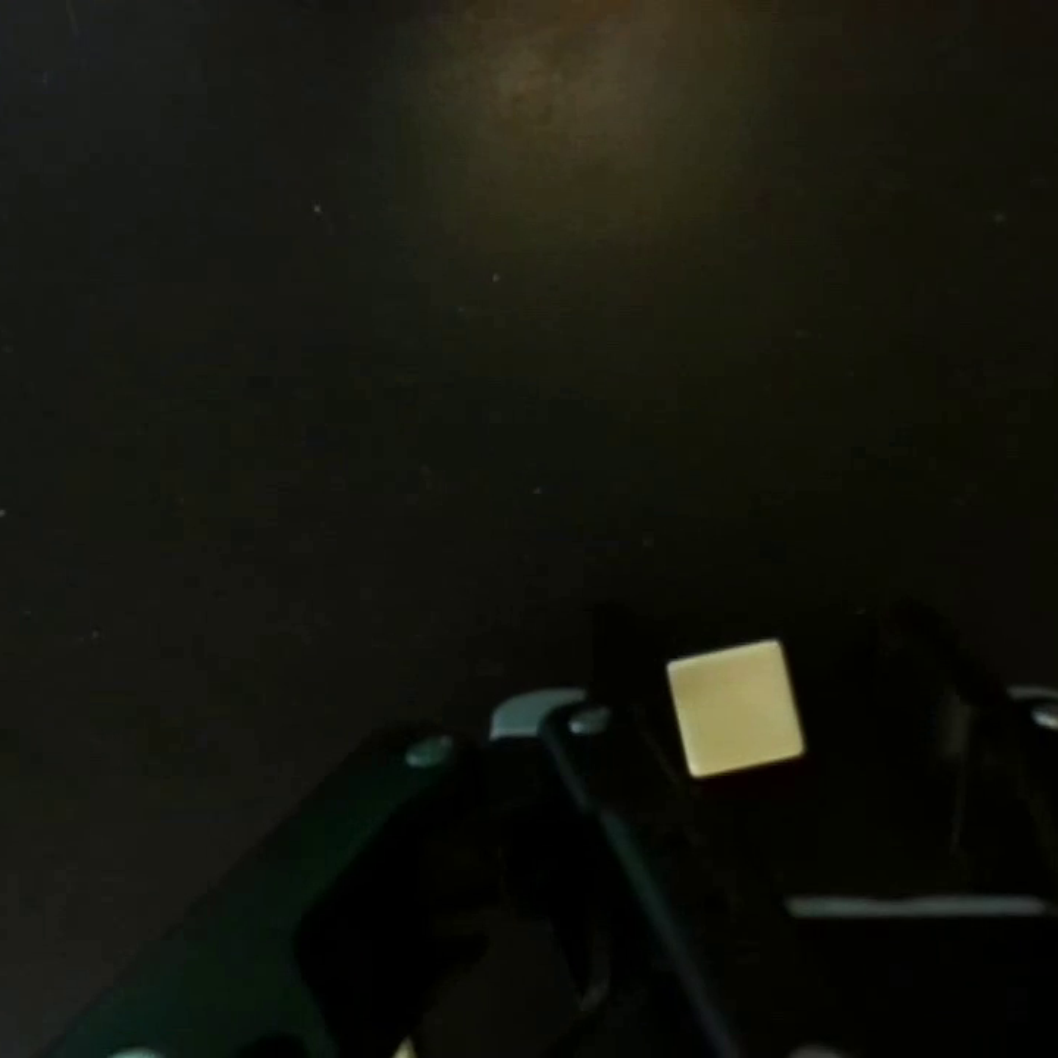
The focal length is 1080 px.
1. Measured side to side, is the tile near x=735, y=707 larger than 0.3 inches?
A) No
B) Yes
B
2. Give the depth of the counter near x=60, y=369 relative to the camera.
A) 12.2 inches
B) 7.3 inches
B
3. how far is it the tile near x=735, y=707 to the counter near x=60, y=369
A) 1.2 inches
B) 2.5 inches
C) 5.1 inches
C
